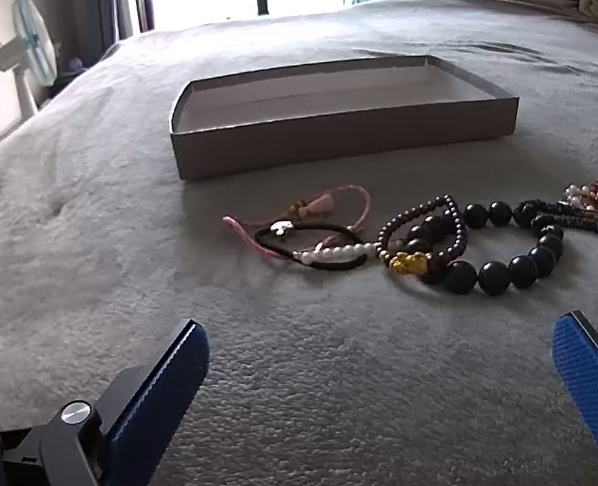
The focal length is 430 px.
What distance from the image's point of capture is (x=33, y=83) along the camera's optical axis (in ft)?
5.016

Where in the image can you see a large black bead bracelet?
[515, 267]

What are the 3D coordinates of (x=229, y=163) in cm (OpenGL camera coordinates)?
(-5.2, 5.7, -30.8)

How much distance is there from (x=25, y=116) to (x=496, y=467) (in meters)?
2.074

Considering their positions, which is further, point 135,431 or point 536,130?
point 536,130

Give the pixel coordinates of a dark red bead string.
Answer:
[436, 223]

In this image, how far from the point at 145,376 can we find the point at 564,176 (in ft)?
0.999

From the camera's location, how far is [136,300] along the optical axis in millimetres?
200

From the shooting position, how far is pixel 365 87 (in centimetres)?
47.1

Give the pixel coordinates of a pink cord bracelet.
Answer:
(305,211)

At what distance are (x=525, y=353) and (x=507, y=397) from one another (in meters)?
0.021

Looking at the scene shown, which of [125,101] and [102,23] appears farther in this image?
[102,23]

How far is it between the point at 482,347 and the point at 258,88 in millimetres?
398

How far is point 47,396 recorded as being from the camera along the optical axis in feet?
0.486

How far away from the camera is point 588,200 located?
0.231 meters

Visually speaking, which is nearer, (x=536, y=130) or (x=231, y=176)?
(x=231, y=176)

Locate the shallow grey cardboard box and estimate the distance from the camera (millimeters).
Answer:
[343, 119], 302 millimeters

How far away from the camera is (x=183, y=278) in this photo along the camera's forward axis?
0.213 m

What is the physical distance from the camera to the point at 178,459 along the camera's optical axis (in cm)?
13.1

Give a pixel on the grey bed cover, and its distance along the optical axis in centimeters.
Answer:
(354, 471), 12.1 centimeters

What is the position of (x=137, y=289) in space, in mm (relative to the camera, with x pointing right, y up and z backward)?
(-84, -25, -208)

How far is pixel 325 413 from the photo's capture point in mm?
138
